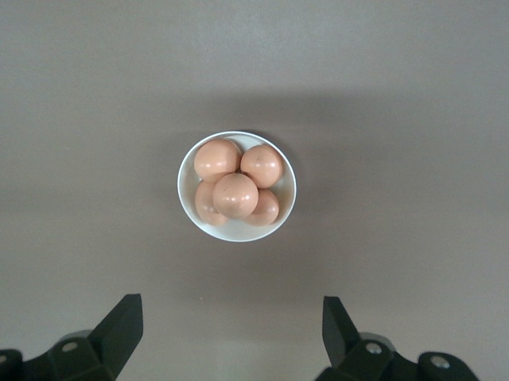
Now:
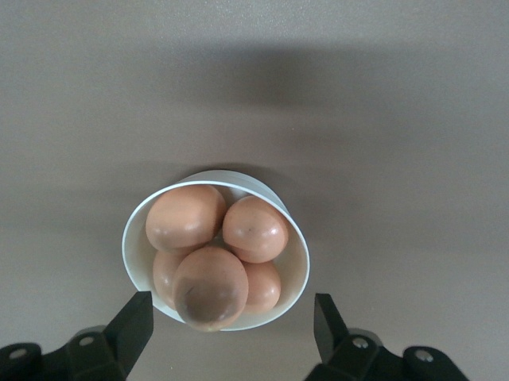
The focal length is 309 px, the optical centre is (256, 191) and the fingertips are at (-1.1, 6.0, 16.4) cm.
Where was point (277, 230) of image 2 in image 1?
[275, 164]
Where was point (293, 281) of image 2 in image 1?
[286, 204]
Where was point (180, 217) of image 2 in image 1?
[215, 156]
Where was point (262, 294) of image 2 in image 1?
[266, 209]
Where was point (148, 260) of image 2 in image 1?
[192, 195]
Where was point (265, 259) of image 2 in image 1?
[267, 184]
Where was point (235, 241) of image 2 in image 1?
[248, 169]
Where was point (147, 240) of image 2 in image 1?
[194, 173]
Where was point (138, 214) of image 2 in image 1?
[188, 158]
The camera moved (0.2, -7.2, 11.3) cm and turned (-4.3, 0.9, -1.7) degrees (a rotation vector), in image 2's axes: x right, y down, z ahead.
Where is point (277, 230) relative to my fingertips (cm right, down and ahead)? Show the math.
In image 1: (275, 164)
Lens distortion: small
Without the rotation = (275, 164) rotated by (4.3, -0.9, 1.7) degrees = (271, 141)
Parallax in y = 141 - 230 = -89 px
Pixels from centre = 141 - 191 = -50 px
Depth = (focal length × move down - pixels from centre × move ahead) / parallax = (309 × (-7.2) - (-50) × 11.3) / (-89) = (-2224.8 - (-565)) / (-89) = -1659.8 / (-89) = 18.6 cm
Right of the camera = (x - centre x) × depth / focal length = (277 - 256) × 18.6 / 309 = 1.3 cm
Down from the camera = (y - centre y) × depth / focal length = (230 - 191) × 18.6 / 309 = 2.3 cm
Offset = (right, down, depth) - fingertips = (1.3, 2.3, 18.6) - (-1.1, 6.0, 16.4) = (2.4, -3.7, 2.2) cm
Would the fingertips close on that exact spot? no
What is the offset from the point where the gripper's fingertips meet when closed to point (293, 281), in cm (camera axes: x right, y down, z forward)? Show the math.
In image 1: (286, 204)
Lens distortion: small
Without the rotation = (286, 204) rotated by (4.3, -0.9, 1.7) degrees = (281, 182)
Parallax in y = 182 - 281 = -99 px
Pixels from centre = 182 - 191 = -9 px
Depth = (focal length × move down - pixels from centre × move ahead) / parallax = (309 × (-7.2) - (-9) × 11.3) / (-99) = (-2224.8 - (-101.7)) / (-99) = -2123.1 / (-99) = 21.4 cm
Right of the camera = (x - centre x) × depth / focal length = (293 - 256) × 21.4 / 309 = 2.6 cm
Down from the camera = (y - centre y) × depth / focal length = (281 - 191) × 21.4 / 309 = 6.2 cm
Offset = (right, down, depth) - fingertips = (2.6, 6.2, 21.4) - (-1.1, 6.0, 16.4) = (3.7, 0.2, 5.0) cm
Would the fingertips close on that exact spot? no
